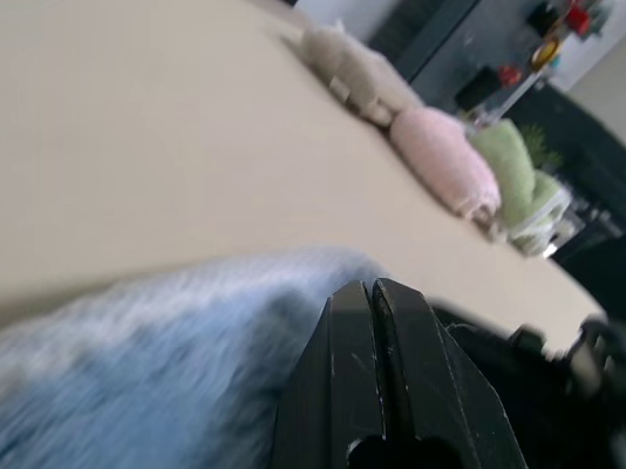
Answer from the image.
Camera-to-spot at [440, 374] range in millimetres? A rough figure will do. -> Roughly 64 mm.
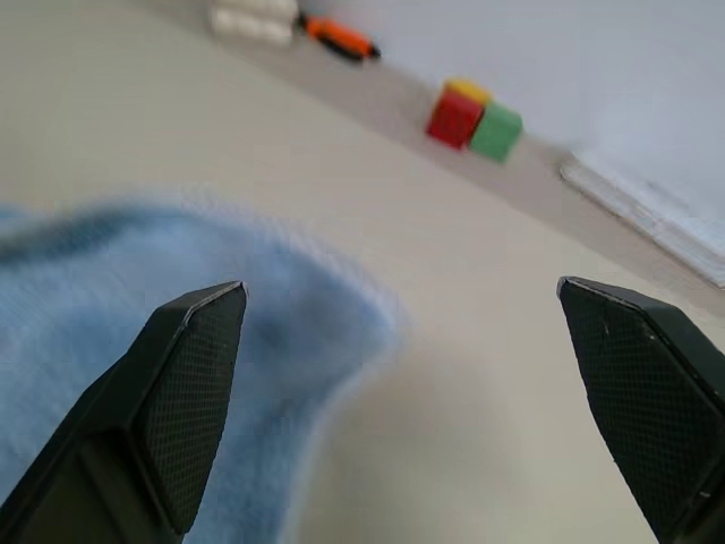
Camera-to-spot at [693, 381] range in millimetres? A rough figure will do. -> Roughly 62 mm.
